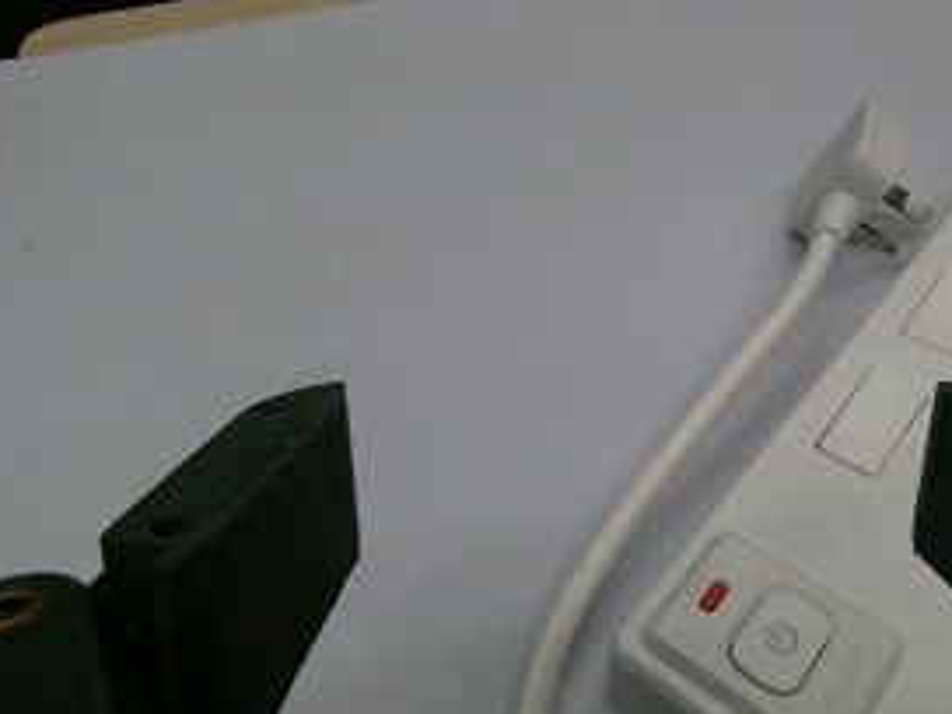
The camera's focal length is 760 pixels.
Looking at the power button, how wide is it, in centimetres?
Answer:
Approx. 1.3 cm.
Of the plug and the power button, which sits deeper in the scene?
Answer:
The plug.
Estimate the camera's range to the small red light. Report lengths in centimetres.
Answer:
Approx. 13.9 cm.
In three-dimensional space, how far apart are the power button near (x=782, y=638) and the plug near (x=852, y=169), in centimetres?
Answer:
Approx. 14.5 cm.
